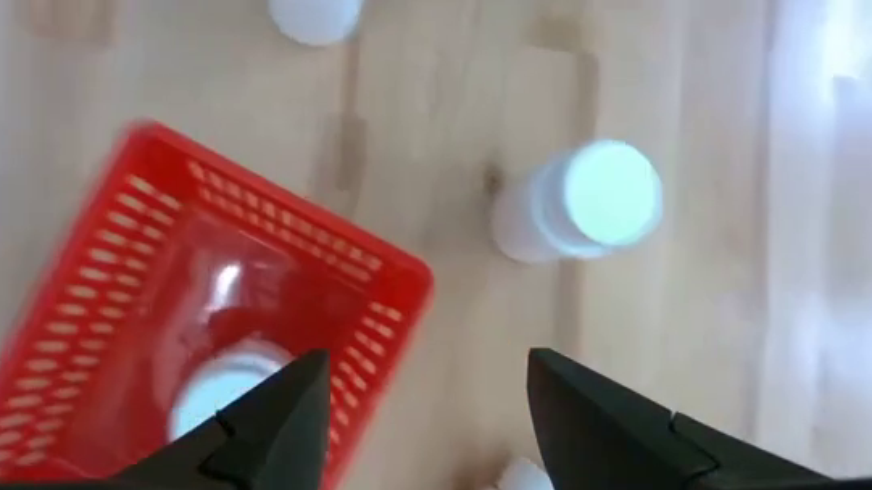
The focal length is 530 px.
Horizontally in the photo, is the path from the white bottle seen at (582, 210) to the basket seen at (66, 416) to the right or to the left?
left
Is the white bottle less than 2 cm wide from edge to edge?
No
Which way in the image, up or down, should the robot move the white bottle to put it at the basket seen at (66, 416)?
down
